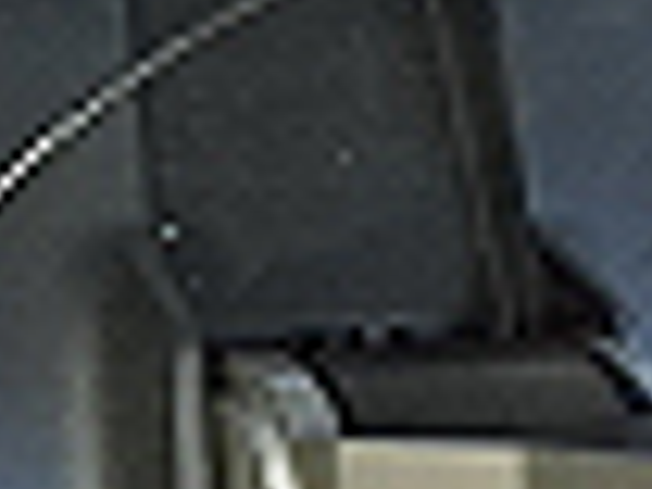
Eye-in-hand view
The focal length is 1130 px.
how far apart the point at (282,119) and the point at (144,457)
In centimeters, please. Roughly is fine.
19 centimeters.
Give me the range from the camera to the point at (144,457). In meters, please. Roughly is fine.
0.41 meters.
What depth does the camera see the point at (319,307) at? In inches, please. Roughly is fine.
20 inches.
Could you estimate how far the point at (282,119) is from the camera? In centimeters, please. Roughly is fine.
54 centimeters.
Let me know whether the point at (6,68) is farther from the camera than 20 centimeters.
Yes.
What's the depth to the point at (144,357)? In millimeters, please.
422 millimeters.
